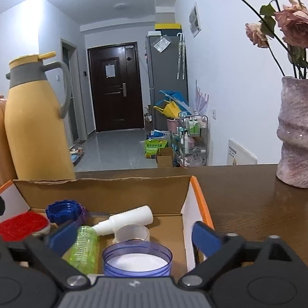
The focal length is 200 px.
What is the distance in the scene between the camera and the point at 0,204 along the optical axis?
12.4 centimetres

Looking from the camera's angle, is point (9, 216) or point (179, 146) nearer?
point (9, 216)

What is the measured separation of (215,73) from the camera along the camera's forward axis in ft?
4.99

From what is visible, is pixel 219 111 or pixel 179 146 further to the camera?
pixel 179 146

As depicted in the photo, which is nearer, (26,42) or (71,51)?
(26,42)

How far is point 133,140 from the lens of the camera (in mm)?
3800

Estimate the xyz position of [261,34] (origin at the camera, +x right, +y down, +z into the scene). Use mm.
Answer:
(246, -273, 332)

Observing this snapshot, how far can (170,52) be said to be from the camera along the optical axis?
2.58 m

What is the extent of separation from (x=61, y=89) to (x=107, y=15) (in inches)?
77.98

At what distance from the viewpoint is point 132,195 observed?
11.56 inches

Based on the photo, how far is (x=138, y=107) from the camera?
436.5 cm

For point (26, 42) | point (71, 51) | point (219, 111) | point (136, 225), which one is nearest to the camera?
point (136, 225)

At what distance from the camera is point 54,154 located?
0.37 metres

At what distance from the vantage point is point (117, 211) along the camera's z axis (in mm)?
303

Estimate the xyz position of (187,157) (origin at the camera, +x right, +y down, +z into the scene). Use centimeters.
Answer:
(33.4, 3.7, 197.6)

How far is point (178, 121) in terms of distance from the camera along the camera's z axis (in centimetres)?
214.1

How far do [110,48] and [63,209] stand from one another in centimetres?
454.4

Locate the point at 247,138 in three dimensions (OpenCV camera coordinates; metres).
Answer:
(0.561, -0.102, 1.090)

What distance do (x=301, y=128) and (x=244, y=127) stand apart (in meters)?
0.85

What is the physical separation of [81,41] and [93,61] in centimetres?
59.7

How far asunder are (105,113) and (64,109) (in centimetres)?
423.3

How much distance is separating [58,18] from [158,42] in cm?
183.5

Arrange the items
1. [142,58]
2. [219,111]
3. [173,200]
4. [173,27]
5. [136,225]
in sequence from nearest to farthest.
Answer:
1. [136,225]
2. [173,200]
3. [219,111]
4. [173,27]
5. [142,58]
